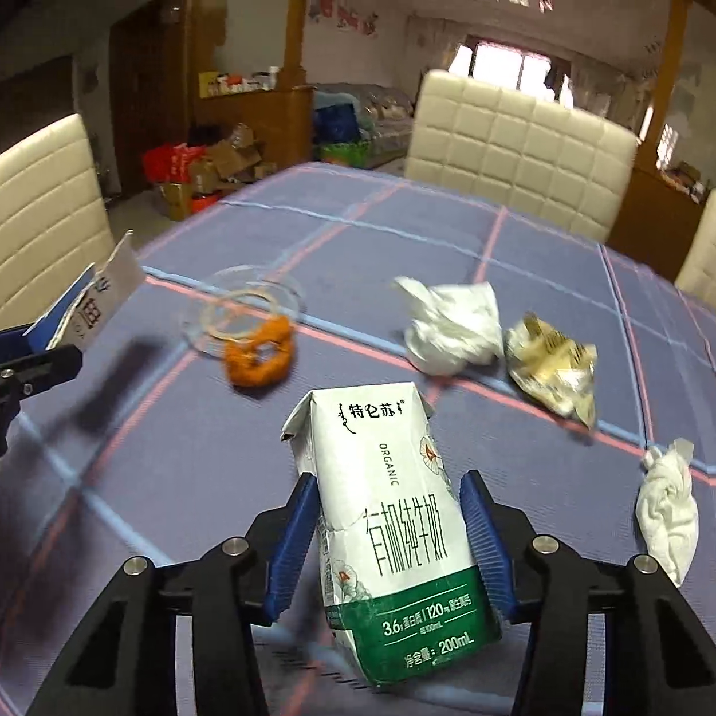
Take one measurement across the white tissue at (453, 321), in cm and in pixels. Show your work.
Physical size ≈ 5.7 cm
Endpoints: (406, 329), (497, 314)
Size in the image = √((497 - 406)² + (329 - 314)²) = 92 px
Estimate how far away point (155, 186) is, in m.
1.89
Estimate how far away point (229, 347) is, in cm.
17.4
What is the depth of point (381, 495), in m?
0.10
